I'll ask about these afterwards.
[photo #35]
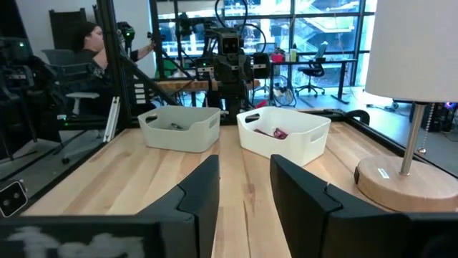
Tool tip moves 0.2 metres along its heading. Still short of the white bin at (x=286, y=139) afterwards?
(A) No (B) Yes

B

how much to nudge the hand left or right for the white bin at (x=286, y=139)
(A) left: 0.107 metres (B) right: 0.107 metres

B

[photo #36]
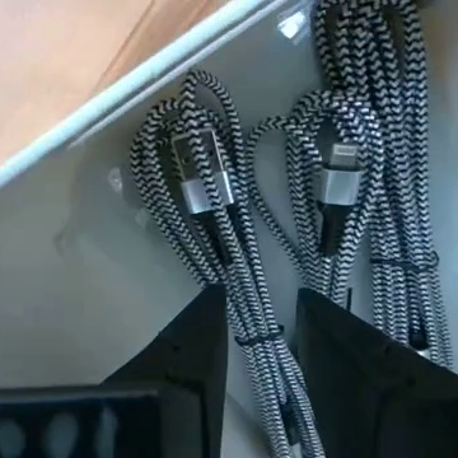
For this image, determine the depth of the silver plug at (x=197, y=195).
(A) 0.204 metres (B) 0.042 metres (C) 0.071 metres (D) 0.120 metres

D

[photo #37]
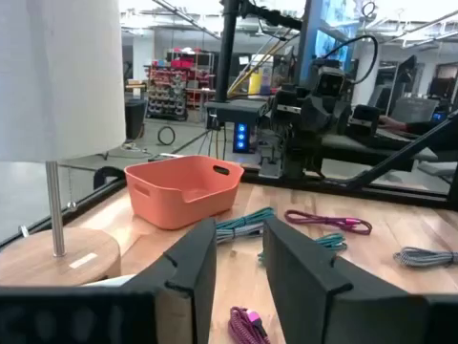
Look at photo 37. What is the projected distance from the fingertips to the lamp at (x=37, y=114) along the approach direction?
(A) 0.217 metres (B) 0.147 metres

B

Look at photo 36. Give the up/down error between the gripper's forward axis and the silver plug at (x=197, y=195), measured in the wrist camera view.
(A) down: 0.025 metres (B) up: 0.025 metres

B

